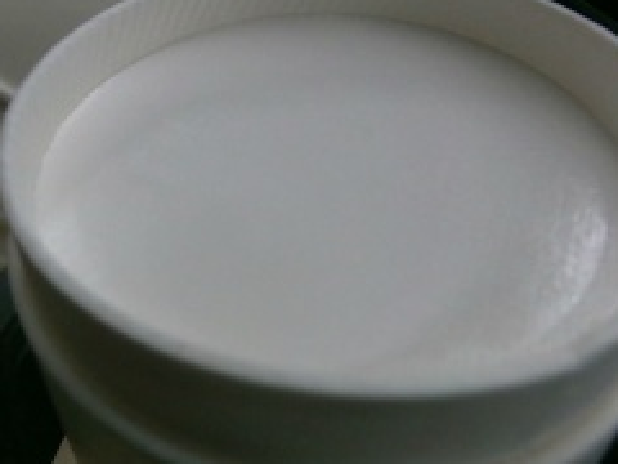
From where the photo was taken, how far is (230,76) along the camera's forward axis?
0.301 feet

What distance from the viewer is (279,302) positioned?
0.067 meters

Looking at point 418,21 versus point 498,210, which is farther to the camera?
point 418,21

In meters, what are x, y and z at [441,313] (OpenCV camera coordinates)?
(0.015, 0.010, 0.068)

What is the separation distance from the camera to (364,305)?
0.068m

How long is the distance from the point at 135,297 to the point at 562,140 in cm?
6.7

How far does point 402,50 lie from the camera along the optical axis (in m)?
0.099

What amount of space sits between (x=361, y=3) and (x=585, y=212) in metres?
0.056

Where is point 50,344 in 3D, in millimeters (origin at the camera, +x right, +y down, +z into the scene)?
(-28, 12, 58)

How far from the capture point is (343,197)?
0.257 ft

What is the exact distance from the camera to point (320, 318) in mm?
67

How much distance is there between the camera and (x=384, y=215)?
0.077 meters

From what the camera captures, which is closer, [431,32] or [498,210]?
[498,210]

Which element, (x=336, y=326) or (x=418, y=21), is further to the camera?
(x=418, y=21)

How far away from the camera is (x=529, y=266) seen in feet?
0.240

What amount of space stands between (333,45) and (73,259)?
59mm

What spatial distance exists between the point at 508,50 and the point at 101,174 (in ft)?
0.233

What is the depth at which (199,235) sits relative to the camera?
0.073 metres

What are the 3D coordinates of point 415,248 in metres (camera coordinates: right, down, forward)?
(0.014, 0.002, 0.074)

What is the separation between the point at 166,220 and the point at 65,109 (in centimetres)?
2.7
